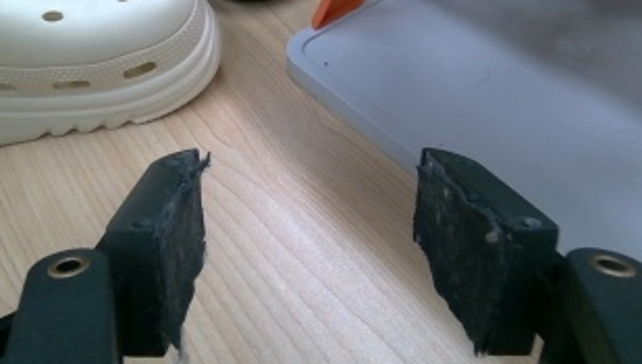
nearer the camera? the spot at pixel [539, 317] or the spot at pixel [325, 281]
spot at pixel [539, 317]

what is distance between the spot at pixel [138, 1] and the spot at pixel [389, 306]
In centimeters, please. Leave out the unit.
18.2

Please tell me the depth of the spot at pixel [55, 40] as seen from the camera. In centimeters, please. Leave out the unit.
20.0

What's the depth of the spot at pixel [138, 1] in this frame? In centimeters, please. Leave out the unit.
20.8

Give me the range from the camera to the spot at pixel [296, 300]. In centimeters, please. Leave out the unit.
19.0

